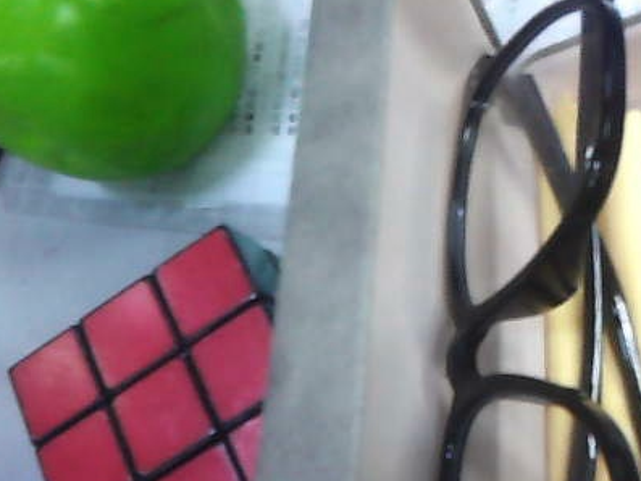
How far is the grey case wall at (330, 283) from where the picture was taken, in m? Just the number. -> 0.092
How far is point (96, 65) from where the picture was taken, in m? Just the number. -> 0.172
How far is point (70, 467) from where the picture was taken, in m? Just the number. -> 0.144
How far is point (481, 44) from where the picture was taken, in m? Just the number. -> 0.148
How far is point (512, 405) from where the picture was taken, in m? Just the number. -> 0.124
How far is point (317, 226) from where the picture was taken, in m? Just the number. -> 0.098
